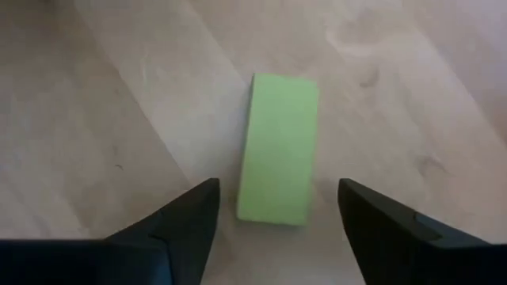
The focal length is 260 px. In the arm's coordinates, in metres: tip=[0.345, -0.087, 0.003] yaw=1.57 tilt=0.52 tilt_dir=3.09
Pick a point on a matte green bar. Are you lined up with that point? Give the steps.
Matte green bar: at (279, 202)
Where the gripper would land: (279, 187)
Error right in the picture ~ 0.000 m
Error up in the picture ~ -0.006 m
Picture right, in the arm's axes = (cos(yaw), sin(yaw)) = (cos(1.57), sin(1.57)) = (0.001, 1.000)
Picture up, in the arm's axes = (-sin(yaw), cos(yaw)) = (-1.000, 0.001)
Move = error right * picture right + error up * picture up = 0.000 * (0.001, 1.000) + (-0.006) * (-1.000, 0.001) = (0.006, 0.000) m
Target = tip + move = (0.345, -0.087) + (0.006, 0.000) = (0.351, -0.087) m
Distance to move = sqrt(0.006**2 + 0.000**2) = 0.006 m
Lined up (within 0.02 m)? 0.006 < 0.02, so yes
